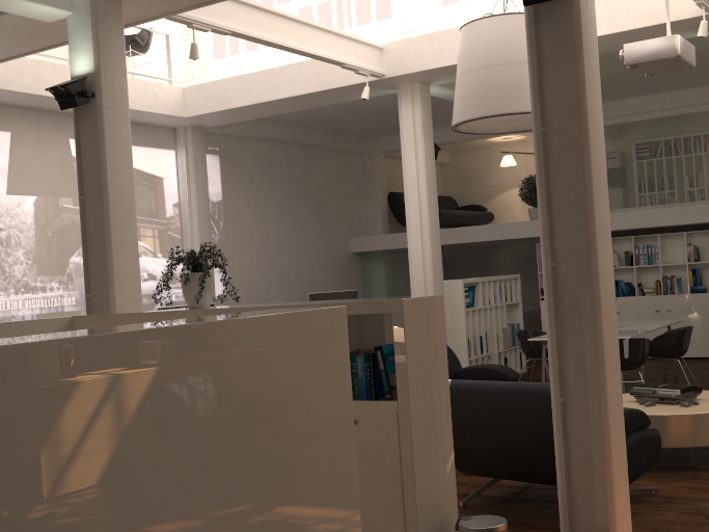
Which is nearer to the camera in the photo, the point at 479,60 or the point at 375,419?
the point at 375,419

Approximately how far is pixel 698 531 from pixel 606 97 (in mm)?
13036

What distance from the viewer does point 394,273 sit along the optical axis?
2138cm

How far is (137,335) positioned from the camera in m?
3.90

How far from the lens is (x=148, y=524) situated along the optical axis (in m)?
3.88

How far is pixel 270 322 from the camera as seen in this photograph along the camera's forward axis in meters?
4.64

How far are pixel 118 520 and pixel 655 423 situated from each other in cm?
620

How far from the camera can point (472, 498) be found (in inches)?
319

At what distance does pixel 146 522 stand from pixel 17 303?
1097cm

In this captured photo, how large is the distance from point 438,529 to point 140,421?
2.71 metres

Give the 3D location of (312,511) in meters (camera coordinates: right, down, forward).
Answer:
(-0.22, 1.28, 4.83)

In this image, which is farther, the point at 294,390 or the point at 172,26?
the point at 172,26

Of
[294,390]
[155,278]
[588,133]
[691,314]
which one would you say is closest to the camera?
[294,390]

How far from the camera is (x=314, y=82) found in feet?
47.2

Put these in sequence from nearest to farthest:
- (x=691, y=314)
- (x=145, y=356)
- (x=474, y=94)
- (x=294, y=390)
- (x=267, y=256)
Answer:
1. (x=145, y=356)
2. (x=294, y=390)
3. (x=474, y=94)
4. (x=691, y=314)
5. (x=267, y=256)

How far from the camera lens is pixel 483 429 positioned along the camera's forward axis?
298 inches

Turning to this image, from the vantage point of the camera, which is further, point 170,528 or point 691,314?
point 691,314

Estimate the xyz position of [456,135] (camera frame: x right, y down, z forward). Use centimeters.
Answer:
(233, -298, 2094)

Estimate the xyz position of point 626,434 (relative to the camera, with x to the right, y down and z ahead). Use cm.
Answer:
(225, 140, 753)

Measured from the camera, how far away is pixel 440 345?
20.0 feet

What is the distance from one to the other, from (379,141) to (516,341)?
7.46 m

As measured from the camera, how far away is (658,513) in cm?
731

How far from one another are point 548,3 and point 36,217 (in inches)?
402
